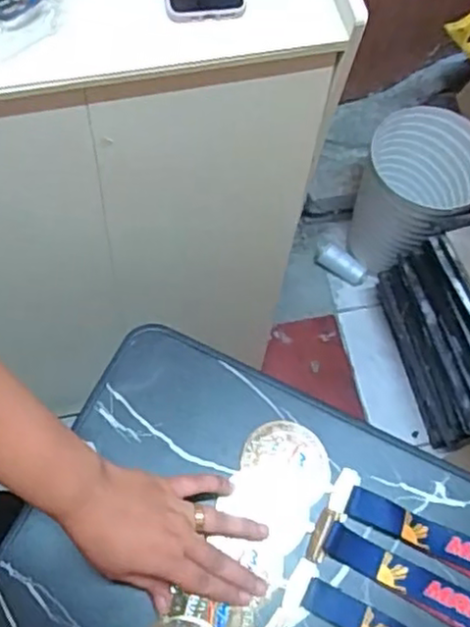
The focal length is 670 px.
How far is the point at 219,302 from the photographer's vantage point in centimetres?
105.8

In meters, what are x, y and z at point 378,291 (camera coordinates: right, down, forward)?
(0.305, -0.046, 1.462)

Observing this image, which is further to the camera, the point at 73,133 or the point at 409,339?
the point at 409,339

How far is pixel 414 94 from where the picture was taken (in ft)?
4.89

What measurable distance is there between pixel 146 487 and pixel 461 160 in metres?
0.96

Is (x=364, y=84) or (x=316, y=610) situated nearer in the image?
(x=316, y=610)

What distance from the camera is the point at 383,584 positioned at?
55.3cm

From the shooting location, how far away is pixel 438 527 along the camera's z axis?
0.58 metres

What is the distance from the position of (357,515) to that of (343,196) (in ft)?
3.29

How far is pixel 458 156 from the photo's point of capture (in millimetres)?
1244

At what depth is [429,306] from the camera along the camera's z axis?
124.6 centimetres

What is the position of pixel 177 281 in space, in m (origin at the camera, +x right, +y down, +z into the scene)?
(-0.091, -0.050, 1.040)

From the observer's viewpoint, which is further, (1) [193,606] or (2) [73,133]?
(2) [73,133]

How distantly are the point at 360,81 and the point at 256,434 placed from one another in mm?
1079

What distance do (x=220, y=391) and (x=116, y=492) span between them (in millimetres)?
153

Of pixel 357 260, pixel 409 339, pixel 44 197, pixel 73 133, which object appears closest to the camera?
pixel 73 133

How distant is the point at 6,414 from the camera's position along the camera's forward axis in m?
0.42

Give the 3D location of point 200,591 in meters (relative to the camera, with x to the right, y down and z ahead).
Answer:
(-0.027, 0.214, 0.516)

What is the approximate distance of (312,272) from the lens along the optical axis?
1.48 metres

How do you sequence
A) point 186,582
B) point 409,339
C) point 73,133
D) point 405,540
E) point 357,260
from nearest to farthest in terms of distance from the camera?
1. point 186,582
2. point 405,540
3. point 73,133
4. point 409,339
5. point 357,260

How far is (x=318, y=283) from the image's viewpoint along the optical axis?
1.48 meters

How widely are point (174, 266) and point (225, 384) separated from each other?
44.1cm

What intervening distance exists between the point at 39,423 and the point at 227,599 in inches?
8.39
